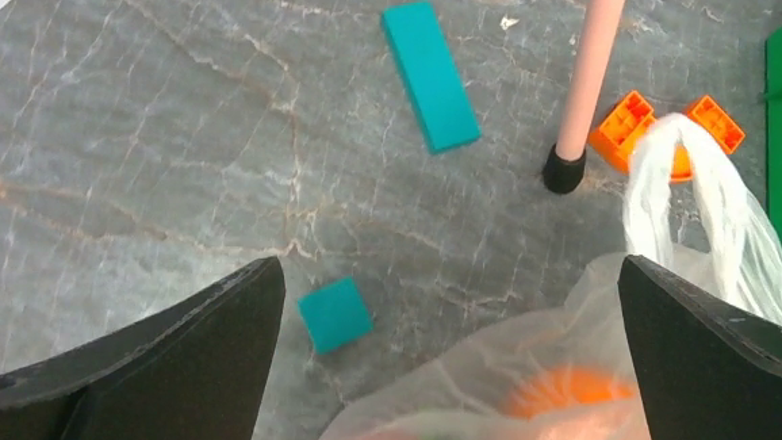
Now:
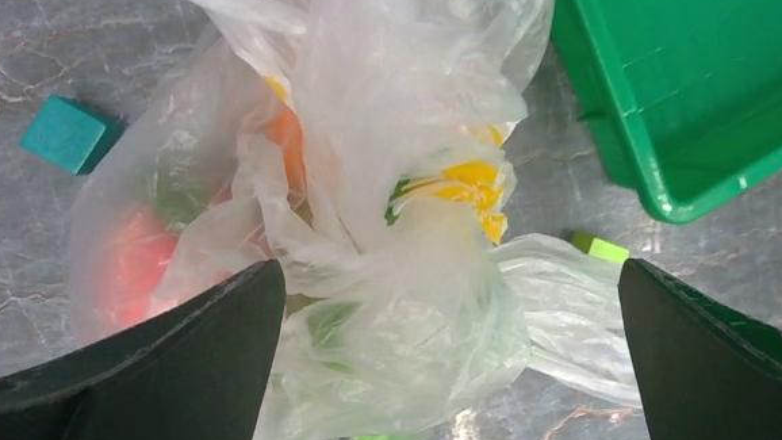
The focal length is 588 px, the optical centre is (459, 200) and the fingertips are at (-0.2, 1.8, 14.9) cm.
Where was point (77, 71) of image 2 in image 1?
[366, 259]
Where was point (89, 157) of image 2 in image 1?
[341, 345]
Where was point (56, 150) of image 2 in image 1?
[320, 325]
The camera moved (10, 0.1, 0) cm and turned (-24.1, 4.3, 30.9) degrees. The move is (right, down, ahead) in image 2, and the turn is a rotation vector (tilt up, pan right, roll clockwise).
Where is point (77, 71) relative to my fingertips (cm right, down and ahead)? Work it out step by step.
Same point in image 1: (366, 259)
Lens distortion: small
With the camera's turn undone = (366, 259) rotated by (24.1, -4.3, -30.9) degrees = (296, 71)
Parallax in x = 296 − 77 = 219 px
Pixels from centre = 296 − 459 = -163 px
Depth = (focal length × move right − pixels from centre × move ahead) / parallax = (588 × 10 − (-163) × 0) / 219 = (5880 − 0) / 219 = 5880 / 219 = 26.8 cm
Right of the camera ≈ -17.6 cm
Down from the camera ≈ -6.0 cm
Offset = (right, down, depth) − fingertips = (-17.6, -6.0, 26.8) − (-0.2, 1.8, 14.9) = (-17.4, -7.8, 11.9) cm
Between the fingers? no
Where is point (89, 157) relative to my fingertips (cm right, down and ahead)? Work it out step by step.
Same point in image 1: (341, 345)
Lens distortion: small
With the camera's turn undone = (341, 345) rotated by (24.1, -4.3, -30.9) degrees = (326, 157)
Parallax in x = 326 − 89 = 237 px
Pixels from centre = 326 − 459 = -133 px
Depth = (focal length × move right − pixels from centre × move ahead) / parallax = (588 × 10 − (-133) × 0) / 237 = (5880 − 0) / 237 = 5880 / 237 = 24.8 cm
Right of the camera = (x − centre x) × depth / focal length = (89 − 459) × 24.8 / 588 = -15.6 cm
Down from the camera = (y − centre y) × depth / focal length = (157 − 200) × 24.8 / 588 = -1.8 cm
Offset = (right, down, depth) − fingertips = (-15.6, -1.8, 24.8) − (-0.2, 1.8, 14.9) = (-15.4, -3.6, 9.9) cm
Between the fingers? no
